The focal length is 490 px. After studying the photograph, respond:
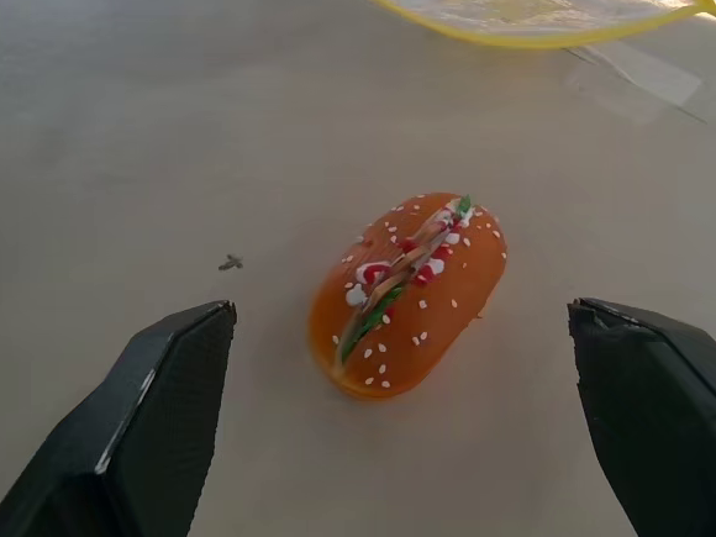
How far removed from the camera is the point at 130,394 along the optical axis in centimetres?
6.3

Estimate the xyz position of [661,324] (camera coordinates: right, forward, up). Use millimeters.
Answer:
(48, 76, -9)

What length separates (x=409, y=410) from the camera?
0.470ft

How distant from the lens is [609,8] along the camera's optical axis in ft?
0.957

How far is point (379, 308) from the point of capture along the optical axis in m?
0.134

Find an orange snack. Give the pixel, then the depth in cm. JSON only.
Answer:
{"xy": [411, 290], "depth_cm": 13.6}

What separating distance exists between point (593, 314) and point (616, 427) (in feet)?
0.072

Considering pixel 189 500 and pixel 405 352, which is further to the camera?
pixel 405 352

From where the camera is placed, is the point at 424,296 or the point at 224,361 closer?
the point at 224,361

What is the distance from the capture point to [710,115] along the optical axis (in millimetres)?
249

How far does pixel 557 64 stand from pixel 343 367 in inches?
8.53

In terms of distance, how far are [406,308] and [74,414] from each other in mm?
89

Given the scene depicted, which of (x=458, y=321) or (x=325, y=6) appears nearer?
(x=458, y=321)

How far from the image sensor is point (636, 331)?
0.252ft

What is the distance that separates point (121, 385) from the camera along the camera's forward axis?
0.065 meters

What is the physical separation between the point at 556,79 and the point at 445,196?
140 mm

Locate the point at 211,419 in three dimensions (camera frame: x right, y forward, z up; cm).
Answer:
(-2.5, 8.4, -2.6)

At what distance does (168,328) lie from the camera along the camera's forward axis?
7.8cm
